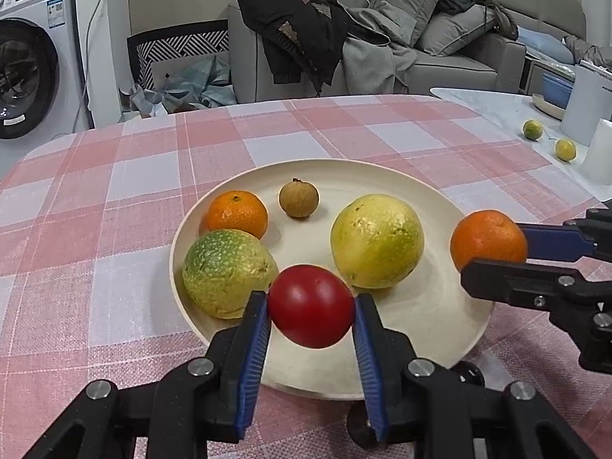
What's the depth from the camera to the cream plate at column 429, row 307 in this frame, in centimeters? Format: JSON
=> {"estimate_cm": 19.1}
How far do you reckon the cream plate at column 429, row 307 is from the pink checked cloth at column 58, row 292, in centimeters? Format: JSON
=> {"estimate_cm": 24.2}
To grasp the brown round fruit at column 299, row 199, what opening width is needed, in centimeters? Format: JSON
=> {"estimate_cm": 2.8}
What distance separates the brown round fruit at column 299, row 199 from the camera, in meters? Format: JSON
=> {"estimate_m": 0.242}
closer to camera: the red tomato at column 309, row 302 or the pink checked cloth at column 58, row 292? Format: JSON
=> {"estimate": "red tomato"}
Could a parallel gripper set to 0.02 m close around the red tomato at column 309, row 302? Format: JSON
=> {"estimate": false}
